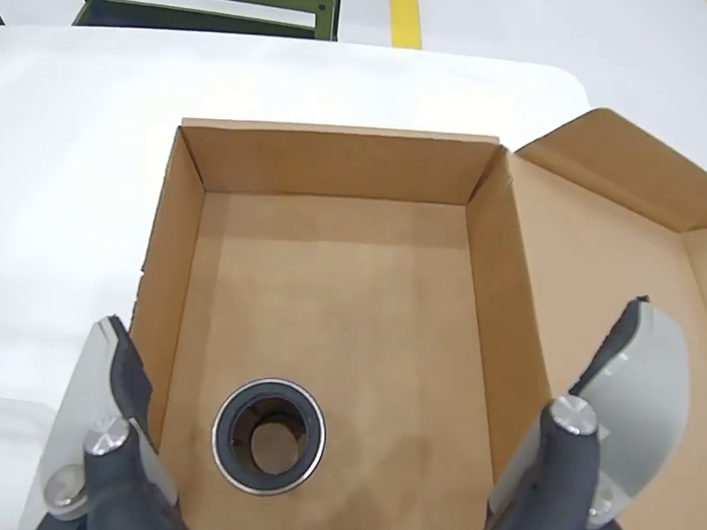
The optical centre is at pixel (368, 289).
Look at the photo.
**What is the position of the dark cylindrical bearing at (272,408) expressed in the camera frame? Axes: x right, y down, z forward. Answer in centimeters.**
(-4.6, 6.1, 21.5)

